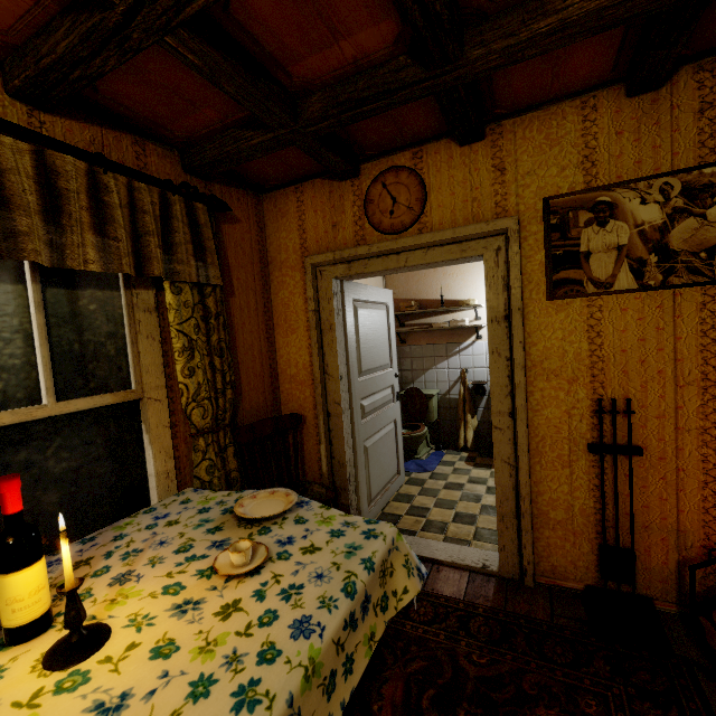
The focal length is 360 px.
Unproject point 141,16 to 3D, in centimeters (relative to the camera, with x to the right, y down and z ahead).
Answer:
(-73, -115, 121)

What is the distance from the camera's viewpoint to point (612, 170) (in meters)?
1.94

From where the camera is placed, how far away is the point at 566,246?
2059 millimetres

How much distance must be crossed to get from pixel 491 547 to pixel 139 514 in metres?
2.39

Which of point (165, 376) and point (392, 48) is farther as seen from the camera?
point (165, 376)

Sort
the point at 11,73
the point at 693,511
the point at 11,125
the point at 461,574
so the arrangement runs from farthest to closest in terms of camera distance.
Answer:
1. the point at 461,574
2. the point at 693,511
3. the point at 11,73
4. the point at 11,125

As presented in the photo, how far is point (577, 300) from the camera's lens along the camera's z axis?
6.77ft

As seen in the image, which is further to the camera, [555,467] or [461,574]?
[461,574]

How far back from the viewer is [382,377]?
11.4 feet

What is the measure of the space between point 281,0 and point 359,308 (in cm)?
200

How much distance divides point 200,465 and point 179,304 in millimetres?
960

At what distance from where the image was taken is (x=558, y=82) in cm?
189

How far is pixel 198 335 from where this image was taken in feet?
7.06

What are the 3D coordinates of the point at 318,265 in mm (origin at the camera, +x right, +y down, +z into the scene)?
(-308, -716, 2775)

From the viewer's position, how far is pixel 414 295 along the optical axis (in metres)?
5.20

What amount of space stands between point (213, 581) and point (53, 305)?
4.78 feet

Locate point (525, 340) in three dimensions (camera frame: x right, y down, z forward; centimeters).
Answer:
(103, -11, 220)

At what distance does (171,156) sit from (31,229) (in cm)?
113

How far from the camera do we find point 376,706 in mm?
1610

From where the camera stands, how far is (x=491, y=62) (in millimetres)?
1536

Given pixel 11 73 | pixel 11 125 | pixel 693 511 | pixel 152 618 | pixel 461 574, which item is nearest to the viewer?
pixel 152 618

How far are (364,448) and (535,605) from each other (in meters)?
1.56
